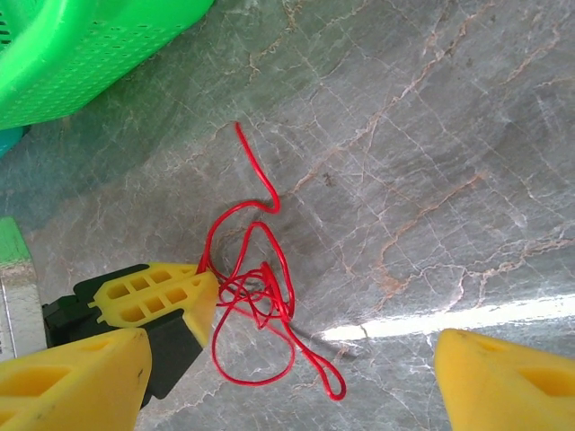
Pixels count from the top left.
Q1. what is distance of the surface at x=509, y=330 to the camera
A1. 15.4 cm

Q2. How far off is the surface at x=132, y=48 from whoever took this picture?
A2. 18.4 cm

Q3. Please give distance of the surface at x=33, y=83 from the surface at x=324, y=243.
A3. 14.8 cm

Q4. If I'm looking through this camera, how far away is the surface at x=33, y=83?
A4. 13.8 cm

